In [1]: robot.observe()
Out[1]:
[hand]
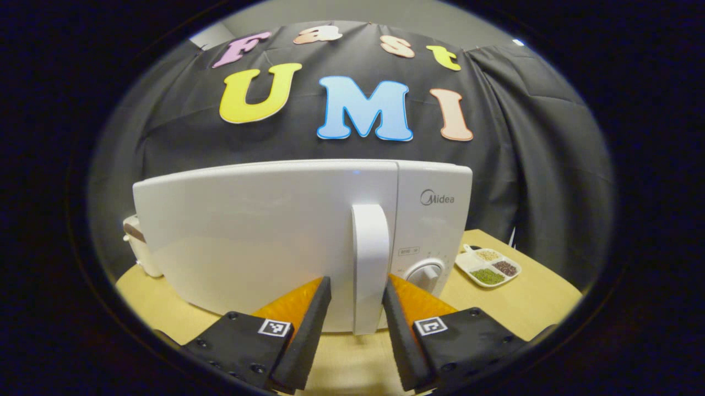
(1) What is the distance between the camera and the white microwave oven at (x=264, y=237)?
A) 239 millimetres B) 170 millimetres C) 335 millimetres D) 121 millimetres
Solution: D
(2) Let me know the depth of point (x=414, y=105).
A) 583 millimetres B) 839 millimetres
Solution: A
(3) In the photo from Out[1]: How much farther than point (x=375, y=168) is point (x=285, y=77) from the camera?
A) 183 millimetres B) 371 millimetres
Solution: B
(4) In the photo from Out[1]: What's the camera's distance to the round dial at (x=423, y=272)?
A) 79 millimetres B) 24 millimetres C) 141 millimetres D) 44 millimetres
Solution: C
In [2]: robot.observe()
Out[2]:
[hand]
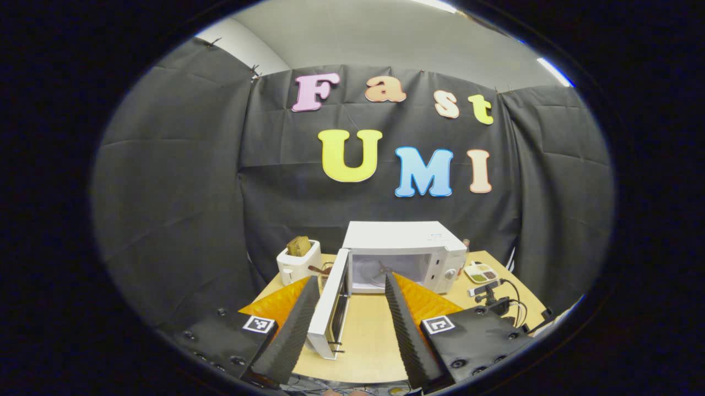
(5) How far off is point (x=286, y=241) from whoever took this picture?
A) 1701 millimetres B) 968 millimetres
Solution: B
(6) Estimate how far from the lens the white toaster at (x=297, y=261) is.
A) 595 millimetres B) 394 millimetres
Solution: A
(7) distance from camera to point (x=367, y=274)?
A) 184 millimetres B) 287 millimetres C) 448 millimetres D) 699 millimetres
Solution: D
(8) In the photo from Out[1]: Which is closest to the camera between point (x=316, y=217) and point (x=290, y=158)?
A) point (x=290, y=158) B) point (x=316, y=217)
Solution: B
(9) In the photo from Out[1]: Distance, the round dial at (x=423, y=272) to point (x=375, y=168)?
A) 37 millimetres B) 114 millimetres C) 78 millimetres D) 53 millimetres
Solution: B
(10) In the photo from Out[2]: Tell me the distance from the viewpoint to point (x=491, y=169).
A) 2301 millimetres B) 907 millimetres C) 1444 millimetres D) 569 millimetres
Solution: B
